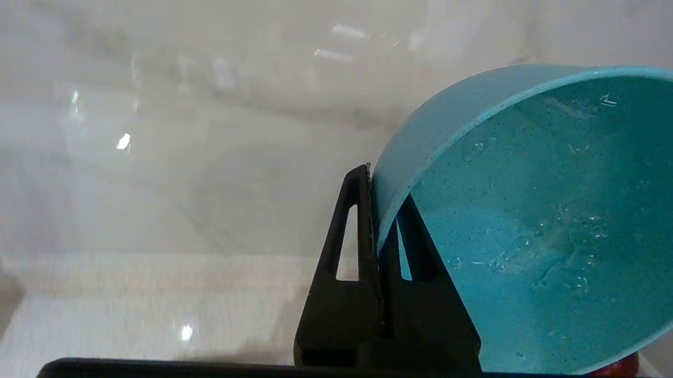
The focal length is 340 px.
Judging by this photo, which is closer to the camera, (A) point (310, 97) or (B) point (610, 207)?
(B) point (610, 207)

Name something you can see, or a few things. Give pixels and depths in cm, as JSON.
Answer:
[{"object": "blue bowl", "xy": [525, 220], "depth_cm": 16.0}]

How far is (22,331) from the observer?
35.6 cm

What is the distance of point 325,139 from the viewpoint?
0.406m

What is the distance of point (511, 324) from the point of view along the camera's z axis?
15.1 centimetres

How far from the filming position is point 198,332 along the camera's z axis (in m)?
0.412

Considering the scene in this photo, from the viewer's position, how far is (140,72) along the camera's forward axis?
32.3 cm

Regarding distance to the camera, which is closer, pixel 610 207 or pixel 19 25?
pixel 610 207

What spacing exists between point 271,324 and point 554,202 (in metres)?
0.385

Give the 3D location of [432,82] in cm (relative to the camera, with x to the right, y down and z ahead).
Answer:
(11.4, -13.1, 40.2)

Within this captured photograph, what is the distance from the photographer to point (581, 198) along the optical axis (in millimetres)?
149

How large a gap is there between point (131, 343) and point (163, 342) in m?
0.033

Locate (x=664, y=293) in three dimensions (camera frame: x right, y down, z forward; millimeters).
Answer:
(120, 37, 123)

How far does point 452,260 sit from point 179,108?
0.309 metres

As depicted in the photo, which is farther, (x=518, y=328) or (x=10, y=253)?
(x=10, y=253)

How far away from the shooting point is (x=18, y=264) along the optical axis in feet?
1.262

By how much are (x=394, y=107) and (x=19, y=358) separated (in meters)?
0.473

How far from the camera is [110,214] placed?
1.275ft
